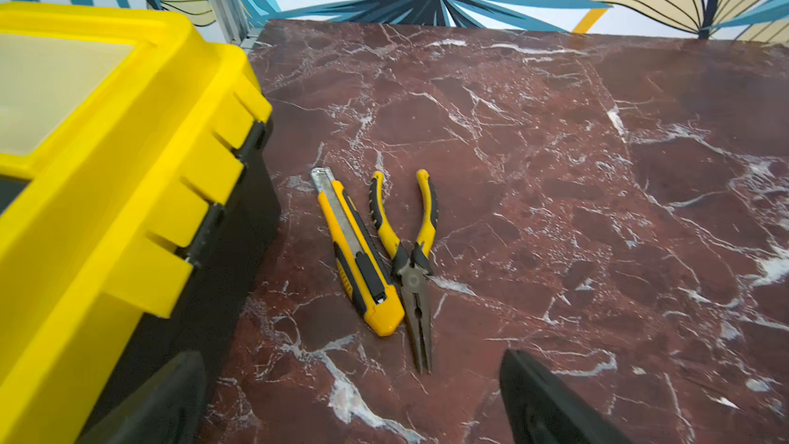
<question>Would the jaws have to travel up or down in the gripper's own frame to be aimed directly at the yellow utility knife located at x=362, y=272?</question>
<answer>Shift down.</answer>
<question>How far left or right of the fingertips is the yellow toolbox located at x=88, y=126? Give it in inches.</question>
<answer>My estimate is 4.0 inches left.</answer>
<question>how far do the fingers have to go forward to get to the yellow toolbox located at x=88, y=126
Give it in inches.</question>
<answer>2.2 inches or so.</answer>
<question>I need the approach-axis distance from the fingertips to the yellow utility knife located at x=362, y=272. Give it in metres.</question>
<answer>Approximately 0.129 metres.</answer>
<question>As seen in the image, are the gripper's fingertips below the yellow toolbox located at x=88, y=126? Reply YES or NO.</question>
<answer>YES.</answer>
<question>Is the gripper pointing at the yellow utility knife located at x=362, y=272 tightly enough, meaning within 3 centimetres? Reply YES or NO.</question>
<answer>NO</answer>
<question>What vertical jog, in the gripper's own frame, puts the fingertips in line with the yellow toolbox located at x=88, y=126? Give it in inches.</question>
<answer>It's 2.1 inches up in the gripper's frame.</answer>
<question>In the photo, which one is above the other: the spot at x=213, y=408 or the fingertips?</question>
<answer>In the photo, the fingertips are above the spot at x=213, y=408.</answer>
